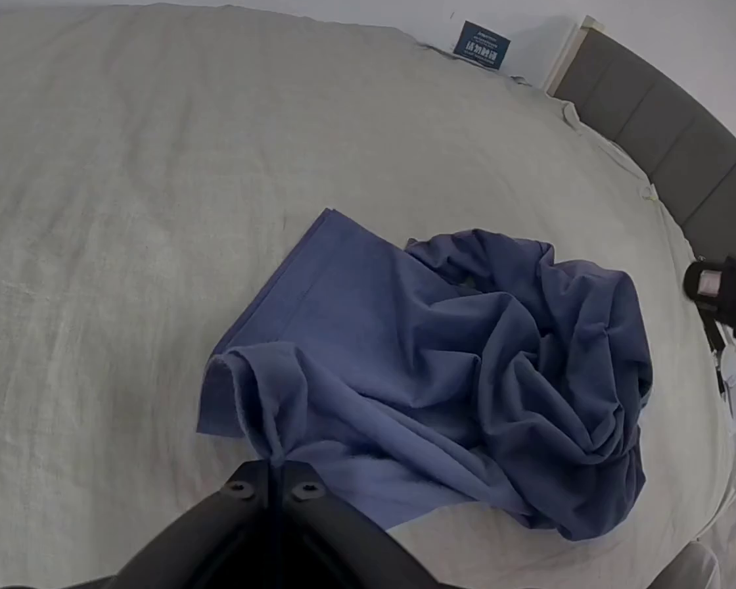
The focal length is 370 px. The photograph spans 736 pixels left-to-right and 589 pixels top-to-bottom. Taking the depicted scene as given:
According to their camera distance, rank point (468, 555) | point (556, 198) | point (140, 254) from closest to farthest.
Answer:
point (468, 555)
point (140, 254)
point (556, 198)

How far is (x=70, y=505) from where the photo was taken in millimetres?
117

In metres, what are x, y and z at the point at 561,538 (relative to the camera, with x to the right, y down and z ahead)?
(0.152, 0.170, 0.215)

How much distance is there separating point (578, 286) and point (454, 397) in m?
0.116

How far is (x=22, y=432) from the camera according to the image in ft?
0.400

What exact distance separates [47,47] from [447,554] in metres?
0.782

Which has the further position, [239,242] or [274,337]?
[239,242]

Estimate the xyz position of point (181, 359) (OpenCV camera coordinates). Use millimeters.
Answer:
(-102, 36, 184)

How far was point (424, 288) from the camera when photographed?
0.269 m

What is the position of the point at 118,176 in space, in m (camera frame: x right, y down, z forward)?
(-0.192, -0.097, 0.239)

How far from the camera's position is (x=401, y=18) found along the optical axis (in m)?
0.890

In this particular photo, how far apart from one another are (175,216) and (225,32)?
510 mm

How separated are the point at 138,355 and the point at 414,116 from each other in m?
0.466

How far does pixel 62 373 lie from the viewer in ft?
0.488

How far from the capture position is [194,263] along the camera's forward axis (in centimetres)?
22.2

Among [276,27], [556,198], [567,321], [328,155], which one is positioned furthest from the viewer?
[276,27]

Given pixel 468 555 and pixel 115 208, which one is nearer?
pixel 468 555

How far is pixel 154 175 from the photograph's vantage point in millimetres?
252

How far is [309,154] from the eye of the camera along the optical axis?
33.9 cm

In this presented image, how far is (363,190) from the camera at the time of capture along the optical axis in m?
0.335

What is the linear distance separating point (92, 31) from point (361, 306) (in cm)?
67.4

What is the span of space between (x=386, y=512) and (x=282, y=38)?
2.357 ft

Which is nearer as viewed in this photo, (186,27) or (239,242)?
(239,242)
